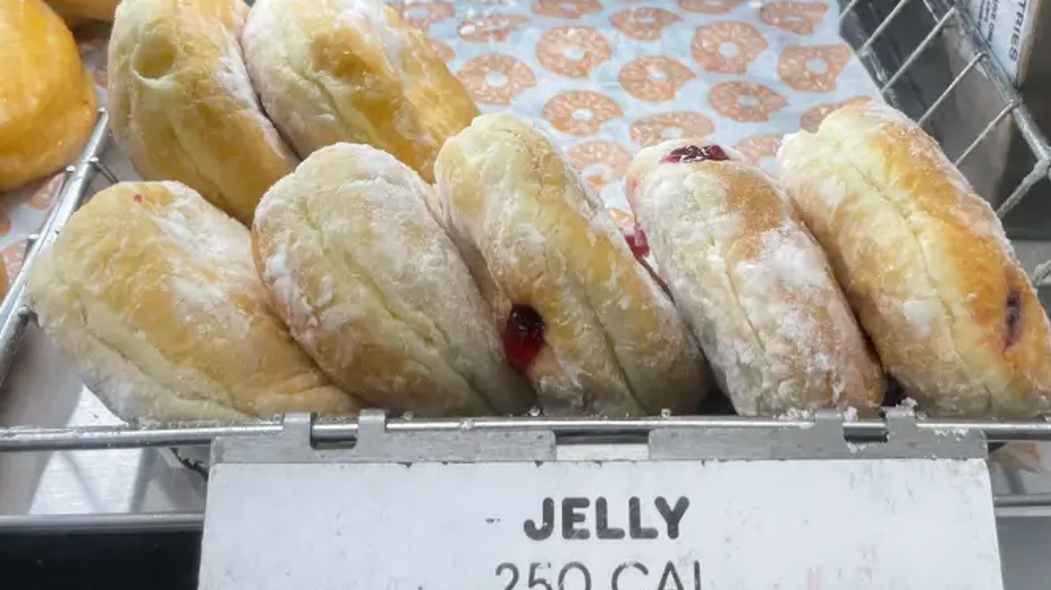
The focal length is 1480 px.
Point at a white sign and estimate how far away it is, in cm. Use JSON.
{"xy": [588, 554], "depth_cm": 33.6}
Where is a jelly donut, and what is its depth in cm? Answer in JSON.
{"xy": [173, 312], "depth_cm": 36.4}
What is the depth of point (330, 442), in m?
0.346
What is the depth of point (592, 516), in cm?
33.8
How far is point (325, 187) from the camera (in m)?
0.373
